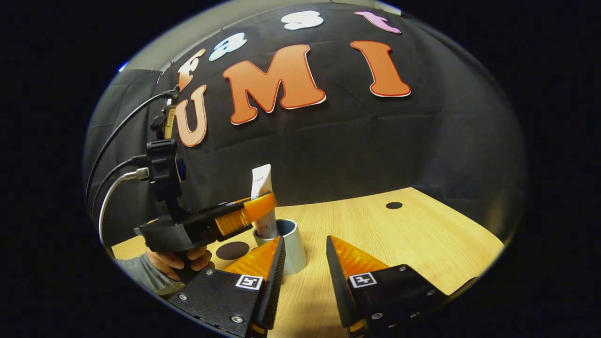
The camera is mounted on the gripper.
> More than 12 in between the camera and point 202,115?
yes
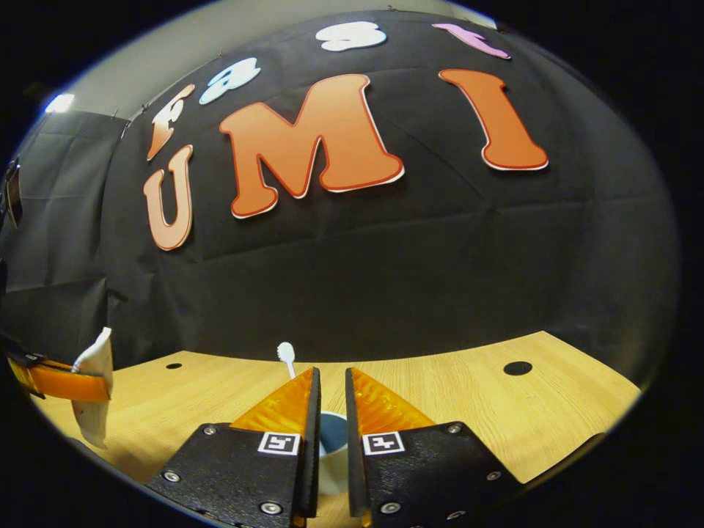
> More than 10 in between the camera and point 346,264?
yes
